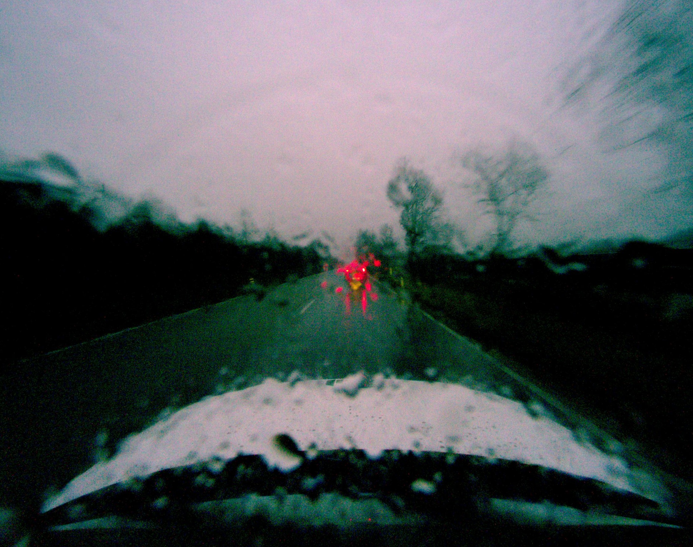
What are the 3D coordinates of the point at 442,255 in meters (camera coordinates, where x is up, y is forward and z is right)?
(1.34, 23.51, 7.42)

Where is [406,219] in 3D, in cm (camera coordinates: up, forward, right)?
(491, 2798, 555)

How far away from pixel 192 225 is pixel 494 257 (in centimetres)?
1922

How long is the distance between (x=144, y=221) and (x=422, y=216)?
889 inches

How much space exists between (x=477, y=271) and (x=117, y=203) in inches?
756

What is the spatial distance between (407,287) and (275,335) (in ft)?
43.9

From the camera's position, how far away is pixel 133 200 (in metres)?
20.3

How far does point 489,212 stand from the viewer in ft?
49.4

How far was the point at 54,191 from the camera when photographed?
443 inches

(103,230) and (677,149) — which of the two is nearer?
(677,149)

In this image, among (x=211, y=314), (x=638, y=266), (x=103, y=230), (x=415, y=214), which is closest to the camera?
(x=638, y=266)

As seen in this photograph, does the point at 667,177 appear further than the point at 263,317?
No

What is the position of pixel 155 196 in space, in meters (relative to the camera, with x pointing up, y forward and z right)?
(5.09, 20.40, -12.66)

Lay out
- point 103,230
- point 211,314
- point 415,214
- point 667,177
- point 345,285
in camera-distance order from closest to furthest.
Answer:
point 667,177 → point 211,314 → point 103,230 → point 345,285 → point 415,214

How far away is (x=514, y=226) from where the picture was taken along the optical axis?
1587 cm

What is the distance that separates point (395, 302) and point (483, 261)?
5429mm

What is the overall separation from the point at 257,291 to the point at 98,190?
30.4ft

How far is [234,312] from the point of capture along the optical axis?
9.91m

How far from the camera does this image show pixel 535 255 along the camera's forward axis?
1105cm

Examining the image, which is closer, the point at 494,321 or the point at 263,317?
the point at 494,321

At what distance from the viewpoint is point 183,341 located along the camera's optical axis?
6407 mm

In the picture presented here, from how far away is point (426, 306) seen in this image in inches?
439

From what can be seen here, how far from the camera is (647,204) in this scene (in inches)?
232
